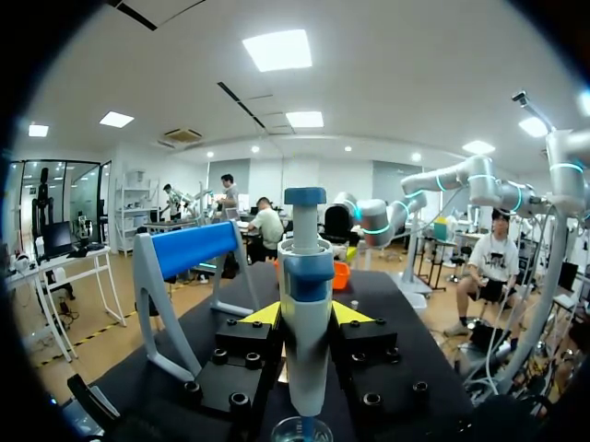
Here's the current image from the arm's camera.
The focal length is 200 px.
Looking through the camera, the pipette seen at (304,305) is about 7.9 centimeters away.
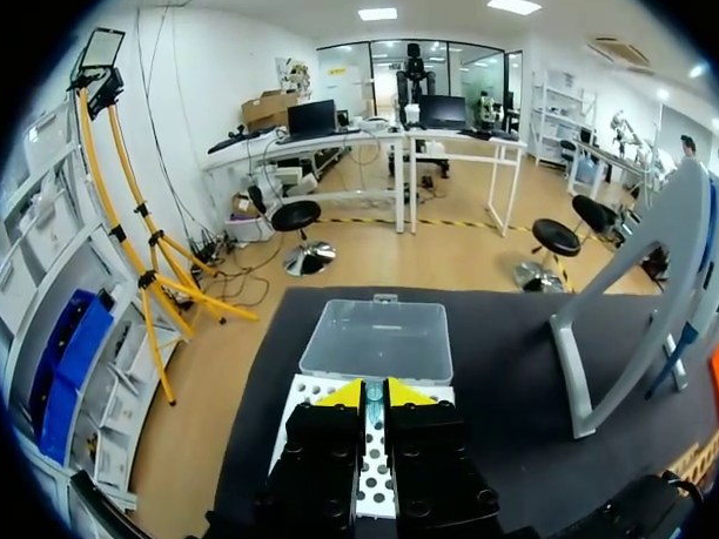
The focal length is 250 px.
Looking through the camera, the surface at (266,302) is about 144.9 centimeters away.
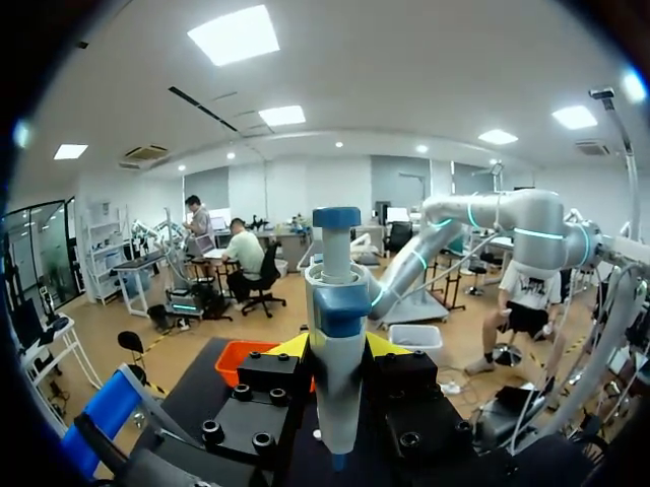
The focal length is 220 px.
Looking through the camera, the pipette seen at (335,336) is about 8.0 centimeters away.
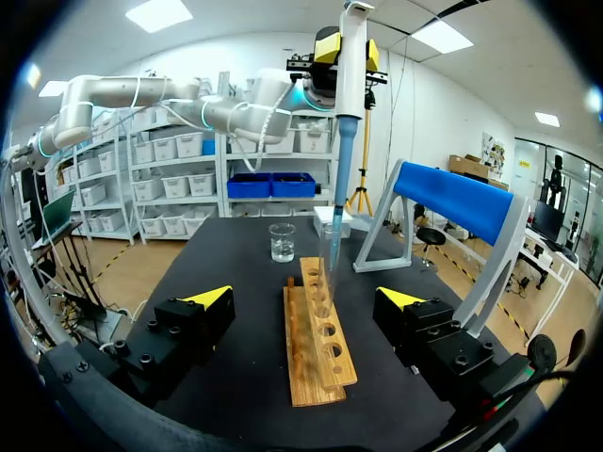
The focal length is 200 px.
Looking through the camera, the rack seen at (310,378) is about 20.2 centimeters away.
